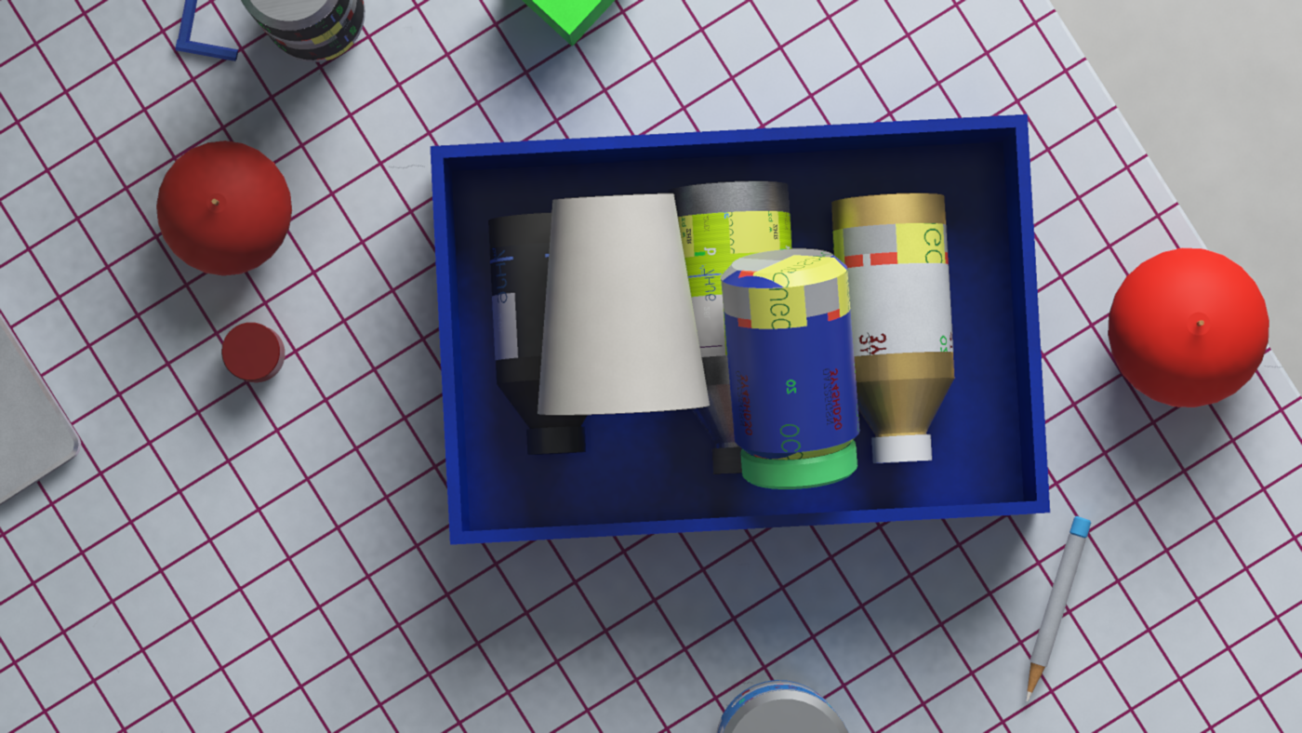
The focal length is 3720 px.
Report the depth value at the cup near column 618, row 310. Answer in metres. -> 1.81
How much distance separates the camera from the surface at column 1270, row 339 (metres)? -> 2.65
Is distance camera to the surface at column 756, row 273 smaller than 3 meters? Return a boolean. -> True
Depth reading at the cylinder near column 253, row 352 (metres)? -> 1.91
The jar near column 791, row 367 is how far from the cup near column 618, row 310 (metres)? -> 0.09
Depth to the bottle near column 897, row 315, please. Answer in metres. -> 1.87
